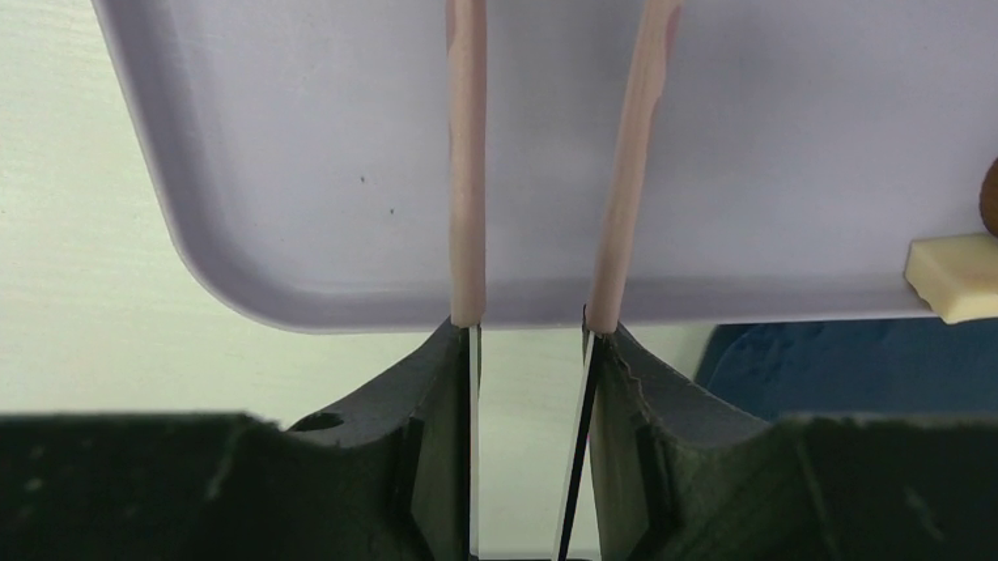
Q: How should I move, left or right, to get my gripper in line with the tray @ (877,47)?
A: right
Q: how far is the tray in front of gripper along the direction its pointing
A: 2.2 in
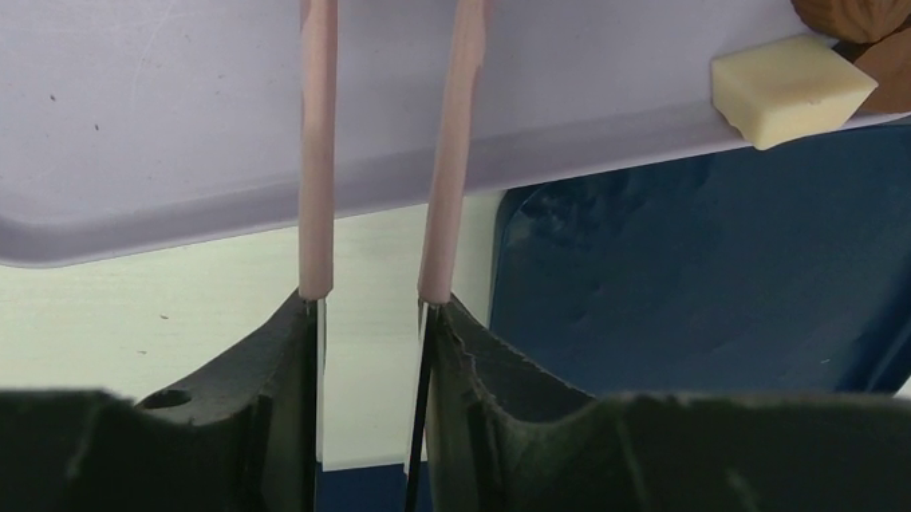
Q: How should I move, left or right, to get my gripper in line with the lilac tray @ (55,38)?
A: left
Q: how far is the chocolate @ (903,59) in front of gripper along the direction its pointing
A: 1.7 in
